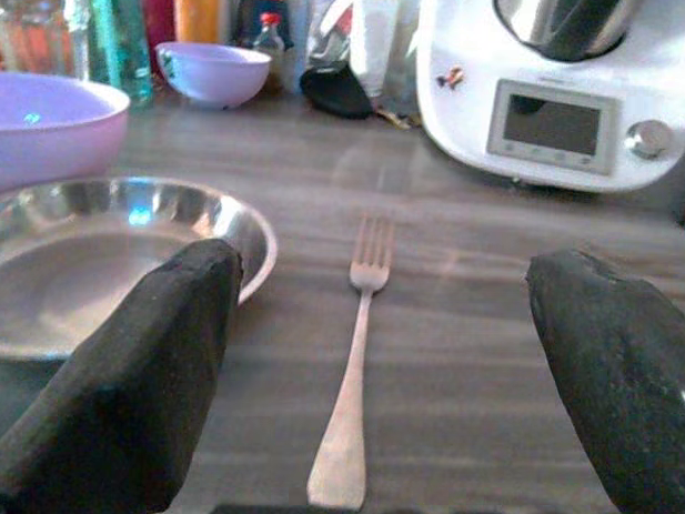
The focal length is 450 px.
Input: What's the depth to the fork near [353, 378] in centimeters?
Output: 20.1 centimetres
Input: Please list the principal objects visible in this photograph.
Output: Fork, metal dish, purple bowls, white appliance, bottles, dark gripper fingers
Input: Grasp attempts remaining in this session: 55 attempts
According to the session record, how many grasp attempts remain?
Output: 55 attempts
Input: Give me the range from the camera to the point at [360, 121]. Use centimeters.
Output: 61.4 centimetres
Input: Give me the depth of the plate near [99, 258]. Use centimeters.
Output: 24.8 centimetres
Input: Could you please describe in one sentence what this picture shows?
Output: The picture shows a fork lying on a grey, streaked countertop between two dark gripper fingers, with a shiny metal dish and purple bowls to the left and a white kitchen appliance with a display at the upper right.
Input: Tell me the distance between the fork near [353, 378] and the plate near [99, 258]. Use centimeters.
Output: 15.6 centimetres
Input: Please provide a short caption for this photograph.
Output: Fork on a countertop between gripper fingers
